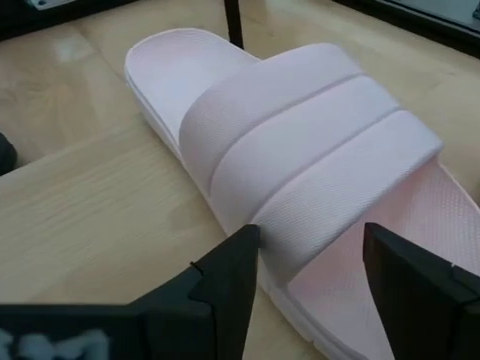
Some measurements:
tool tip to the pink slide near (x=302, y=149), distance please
3 centimeters
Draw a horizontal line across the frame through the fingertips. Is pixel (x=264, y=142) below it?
no
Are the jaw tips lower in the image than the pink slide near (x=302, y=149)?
yes
